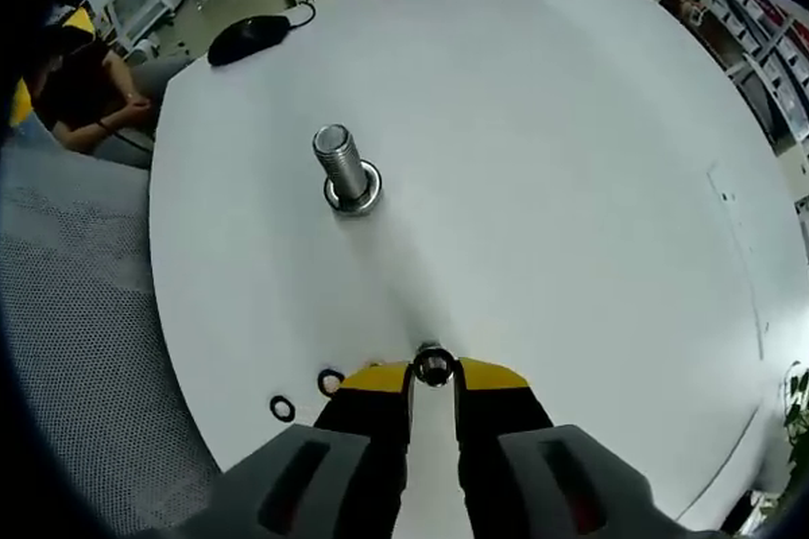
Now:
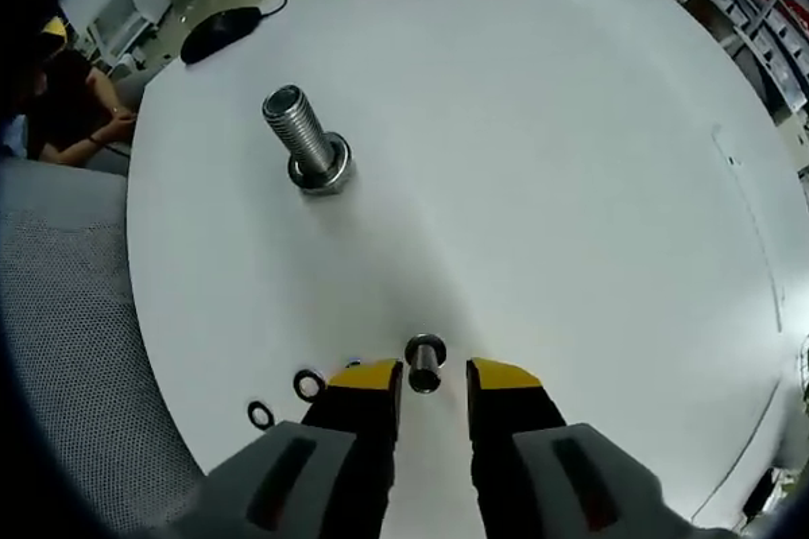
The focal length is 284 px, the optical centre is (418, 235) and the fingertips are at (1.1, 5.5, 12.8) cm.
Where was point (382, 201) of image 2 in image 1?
[405, 221]
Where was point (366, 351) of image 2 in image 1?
[386, 353]
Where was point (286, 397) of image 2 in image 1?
[309, 393]
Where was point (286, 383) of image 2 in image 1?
[309, 380]
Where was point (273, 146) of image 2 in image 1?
[304, 160]
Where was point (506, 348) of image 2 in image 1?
[504, 357]
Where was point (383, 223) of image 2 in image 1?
[406, 244]
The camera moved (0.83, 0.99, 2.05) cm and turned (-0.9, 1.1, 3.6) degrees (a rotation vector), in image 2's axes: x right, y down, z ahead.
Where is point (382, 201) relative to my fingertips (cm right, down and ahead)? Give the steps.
Same point in image 1: (405, 221)
Lens distortion: small
Corrected for the turn = (405, 221) rotated by (0.9, -1.1, -3.6) degrees = (399, 218)
Disparity in x = 399 - 382 = 17 px
Pixels from centre = 399 - 418 = -19 px
Depth = (focal length * move right - pixels from centre * move ahead) / disparity = (284 * 0.83 - (-19) * 2.05) / 17 = (235.72 - (-38.95)) / 17 = 274.67 / 17 = 16.2 cm
Right of the camera = (x - centre x) * depth / focal length = (382 - 418) * 16.2 / 284 = -2.1 cm
Down from the camera = (y - centre y) * depth / focal length = (201 - 235) * 16.2 / 284 = -1.9 cm
From the fingertips = (right, down, depth) - fingertips = (-2.1, -1.9, 16.2) - (1.1, 5.5, 12.8) = (-3.2, -7.4, 3.4) cm
If I closed now, would that point be between the fingertips? no
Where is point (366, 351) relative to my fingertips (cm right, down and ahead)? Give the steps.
Same point in image 1: (386, 353)
Lens distortion: too large to triangulate
Depth: about 14.2 cm
Right of the camera: about -2.8 cm
Down from the camera: about 6.2 cm
From the fingertips = (right, down, depth) - fingertips = (-2.8, 6.2, 14.2) - (1.1, 5.5, 12.8) = (-3.9, 0.7, 1.4) cm
If I closed now, would that point be between the fingertips? maybe
